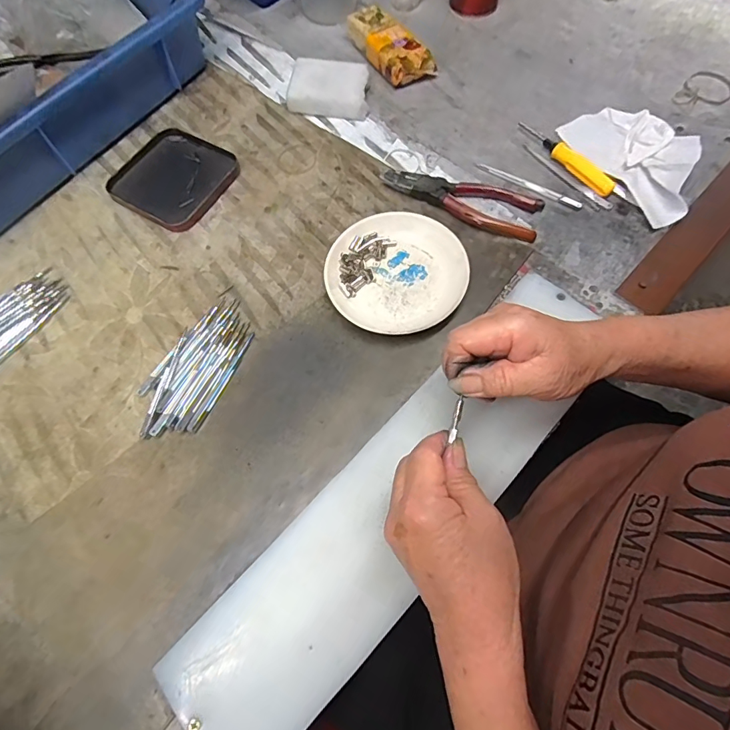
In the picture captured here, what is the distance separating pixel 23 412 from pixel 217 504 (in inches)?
7.15

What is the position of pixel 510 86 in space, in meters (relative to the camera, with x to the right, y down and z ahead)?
(0.158, -0.301, 0.488)

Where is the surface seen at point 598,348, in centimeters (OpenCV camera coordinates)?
(14.4, -1.0, 27.9)

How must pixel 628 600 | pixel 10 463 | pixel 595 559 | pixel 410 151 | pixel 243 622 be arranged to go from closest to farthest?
pixel 628 600
pixel 595 559
pixel 243 622
pixel 10 463
pixel 410 151

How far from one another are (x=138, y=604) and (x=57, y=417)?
6.35 inches

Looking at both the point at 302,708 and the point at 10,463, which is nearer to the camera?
the point at 302,708

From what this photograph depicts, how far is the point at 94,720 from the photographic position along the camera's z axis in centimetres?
27.8

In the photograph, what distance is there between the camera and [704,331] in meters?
0.292

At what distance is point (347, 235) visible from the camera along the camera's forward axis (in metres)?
0.403

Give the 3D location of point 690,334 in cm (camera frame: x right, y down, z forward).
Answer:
(20.8, -1.9, 28.9)

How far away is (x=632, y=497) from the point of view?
0.867 ft

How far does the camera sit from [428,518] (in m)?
0.236

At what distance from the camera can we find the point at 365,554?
0.306m

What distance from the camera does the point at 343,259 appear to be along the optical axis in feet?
1.305

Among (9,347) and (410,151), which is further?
(410,151)

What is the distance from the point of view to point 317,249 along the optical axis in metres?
0.415

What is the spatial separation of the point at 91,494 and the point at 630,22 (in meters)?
0.726

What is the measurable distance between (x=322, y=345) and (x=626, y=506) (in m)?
0.242

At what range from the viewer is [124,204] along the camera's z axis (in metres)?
0.435

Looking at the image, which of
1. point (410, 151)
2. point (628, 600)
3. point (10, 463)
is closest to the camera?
point (628, 600)

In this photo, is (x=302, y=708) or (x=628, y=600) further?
(x=302, y=708)

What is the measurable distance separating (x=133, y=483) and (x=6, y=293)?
0.692ft

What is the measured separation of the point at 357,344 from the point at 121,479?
0.209 metres
